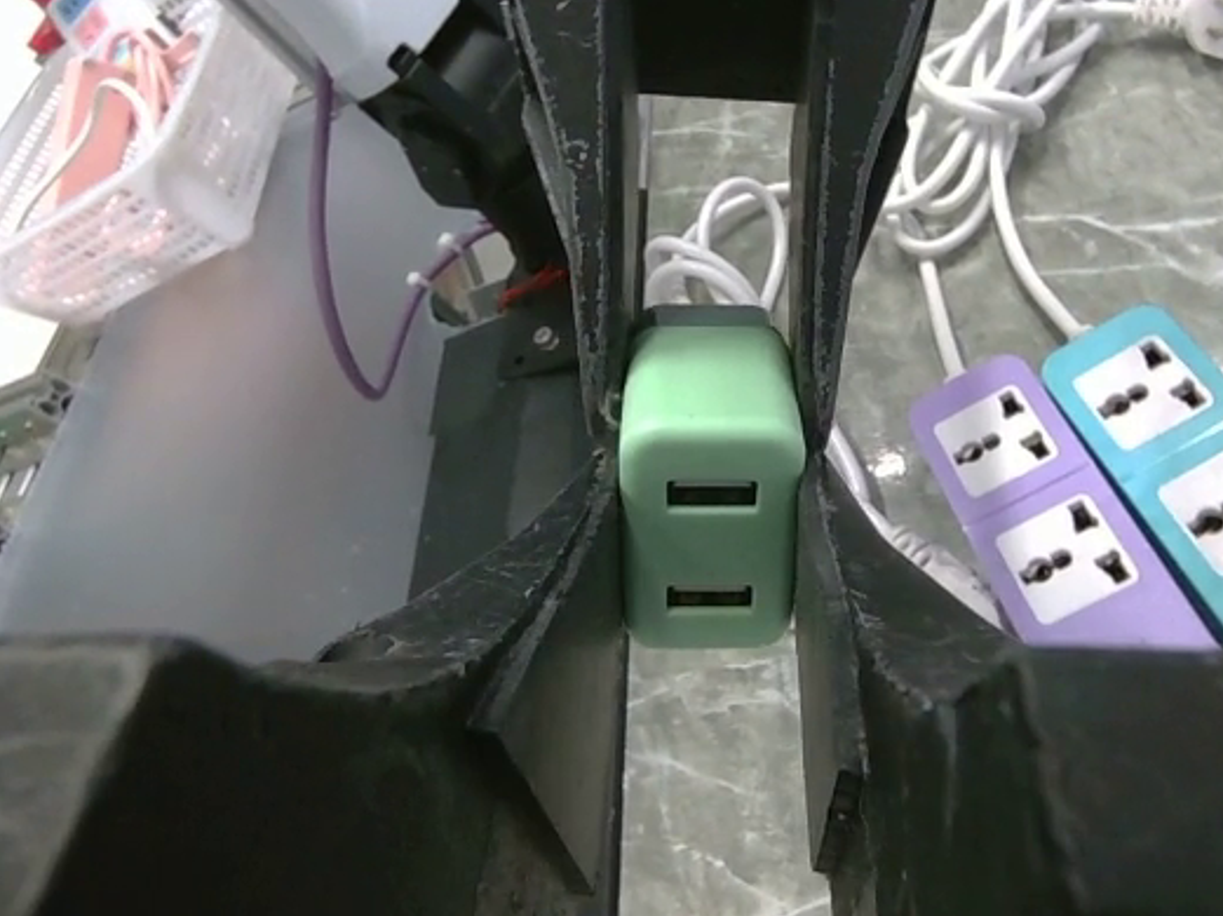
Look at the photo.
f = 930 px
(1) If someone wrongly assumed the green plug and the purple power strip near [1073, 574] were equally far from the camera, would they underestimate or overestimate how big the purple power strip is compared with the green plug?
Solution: underestimate
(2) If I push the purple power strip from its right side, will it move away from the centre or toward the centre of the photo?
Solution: toward the centre
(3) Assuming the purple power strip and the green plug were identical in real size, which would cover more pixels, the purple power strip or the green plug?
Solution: the green plug
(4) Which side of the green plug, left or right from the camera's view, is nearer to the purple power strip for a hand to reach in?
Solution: right
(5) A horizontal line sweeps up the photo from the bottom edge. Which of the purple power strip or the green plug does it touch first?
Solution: the purple power strip
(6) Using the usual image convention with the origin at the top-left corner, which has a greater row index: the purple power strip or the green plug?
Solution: the purple power strip
